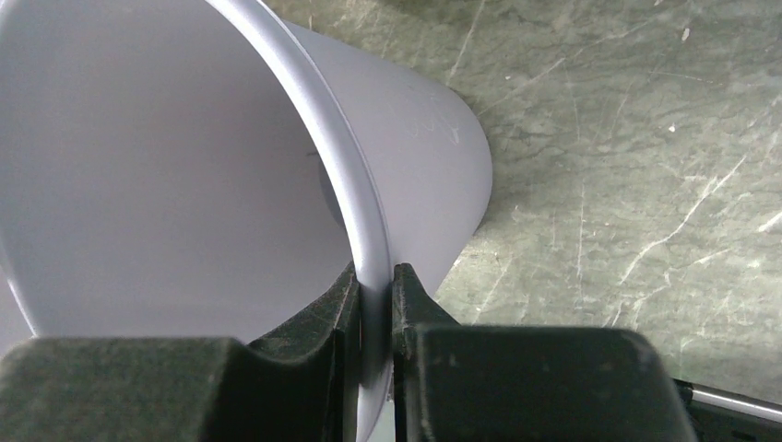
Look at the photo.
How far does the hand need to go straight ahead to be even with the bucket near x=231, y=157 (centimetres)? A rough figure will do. 13 cm
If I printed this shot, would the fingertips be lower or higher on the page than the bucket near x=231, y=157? lower
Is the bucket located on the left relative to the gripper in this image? yes
